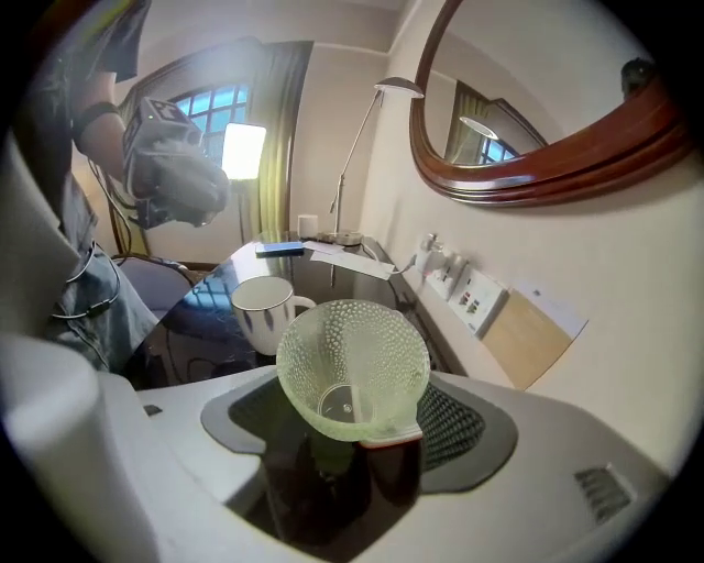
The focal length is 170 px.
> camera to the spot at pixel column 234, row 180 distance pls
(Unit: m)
1.031
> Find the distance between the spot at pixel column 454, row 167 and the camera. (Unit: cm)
25.7
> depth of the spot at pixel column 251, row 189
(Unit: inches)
45.4
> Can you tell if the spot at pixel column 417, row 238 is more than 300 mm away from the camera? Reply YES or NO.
YES
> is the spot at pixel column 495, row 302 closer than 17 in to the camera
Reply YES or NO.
YES
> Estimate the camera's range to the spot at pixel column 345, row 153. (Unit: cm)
107.1
